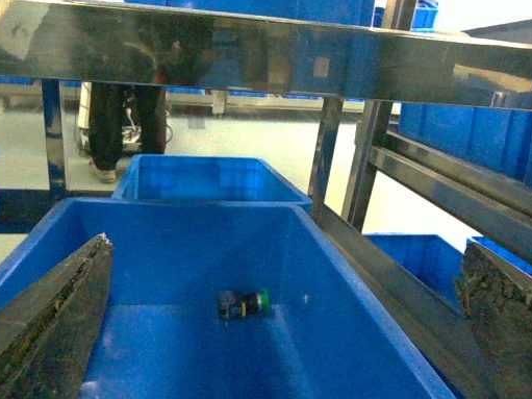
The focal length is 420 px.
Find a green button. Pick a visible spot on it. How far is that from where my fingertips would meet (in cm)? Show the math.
Where the fingertips would meet: at (283, 253), depth ~ 10.1 cm
Green button: at (246, 303), depth ~ 62.5 cm
Ahead = object depth - fingertip depth = 62.5 - 10.1 = 52.4 cm
Right of the fingertips ~ -1.0 cm
Down from the fingertips ~ 19.4 cm
Straight-line distance = sqrt(ahead**2 + right**2 + down**2) = sqrt(52.4**2 + (-1.0)**2 + 19.4**2) = 55.9 cm
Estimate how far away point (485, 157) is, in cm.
81.7
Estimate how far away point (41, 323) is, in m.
0.071
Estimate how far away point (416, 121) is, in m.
1.062
